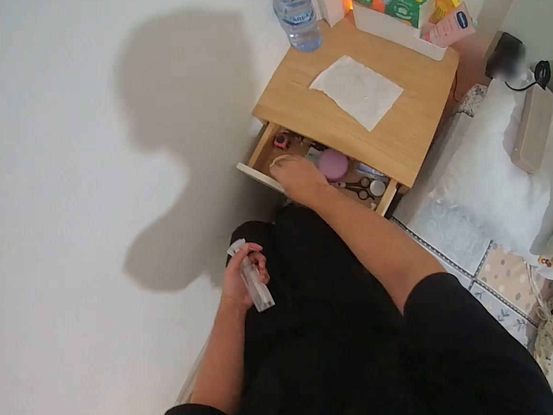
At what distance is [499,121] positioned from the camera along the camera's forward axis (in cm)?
41.9

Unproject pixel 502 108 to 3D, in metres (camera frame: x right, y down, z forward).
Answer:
(0.446, -0.209, 0.418)

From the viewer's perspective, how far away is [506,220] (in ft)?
1.361

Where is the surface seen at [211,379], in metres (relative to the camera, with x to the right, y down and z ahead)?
(-0.106, 0.283, 0.411)

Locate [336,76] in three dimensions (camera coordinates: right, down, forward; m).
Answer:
(0.140, -0.301, 0.607)

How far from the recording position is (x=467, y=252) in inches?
20.22

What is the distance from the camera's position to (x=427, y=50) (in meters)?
0.535

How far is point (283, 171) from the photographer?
0.587 metres

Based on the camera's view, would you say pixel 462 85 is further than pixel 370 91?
Yes

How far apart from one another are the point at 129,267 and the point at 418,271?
52.4 cm

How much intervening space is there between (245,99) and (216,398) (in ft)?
1.974

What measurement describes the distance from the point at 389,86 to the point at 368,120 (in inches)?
4.16

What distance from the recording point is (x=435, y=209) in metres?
0.549

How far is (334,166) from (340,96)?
16.7 centimetres

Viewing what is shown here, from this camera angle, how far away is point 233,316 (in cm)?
52.8

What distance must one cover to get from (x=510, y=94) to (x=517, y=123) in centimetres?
6.7

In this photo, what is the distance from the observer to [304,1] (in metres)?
0.477

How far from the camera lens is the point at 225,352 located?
1.509 feet

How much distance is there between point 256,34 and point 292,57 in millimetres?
158
